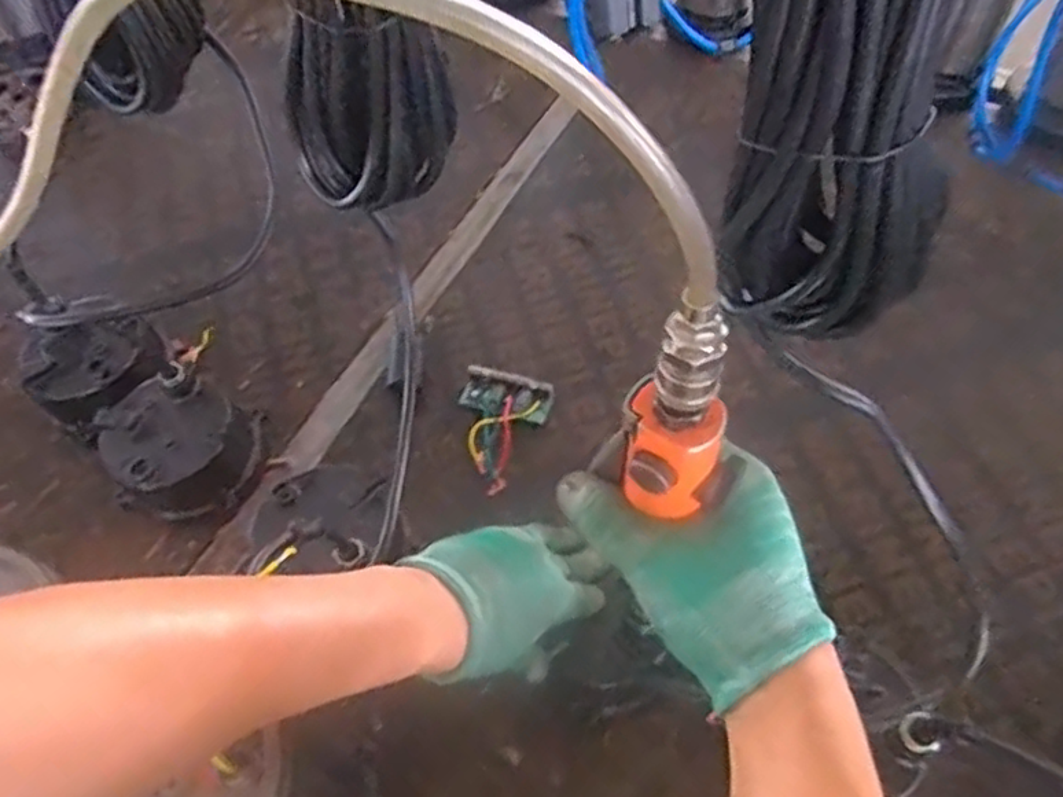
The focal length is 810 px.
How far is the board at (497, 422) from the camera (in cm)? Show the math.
Edges: (491, 367), (491, 495)
Actual span ≈ 11.5 cm
Span in the image = 495 − 367 = 128 px
Distance from the camera = focal length × actual span / span in the image = 810 × 11.5 / 128 = 72.8 cm
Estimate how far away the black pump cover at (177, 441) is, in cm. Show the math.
Edges: (100, 411), (231, 504)
Actual span ≈ 13.9 cm
Span in the image = √((231 − 100)² + (504 − 411)²) = 161 px
Distance from the camera = focal length × actual span / span in the image = 810 × 13.9 / 161 = 69.9 cm
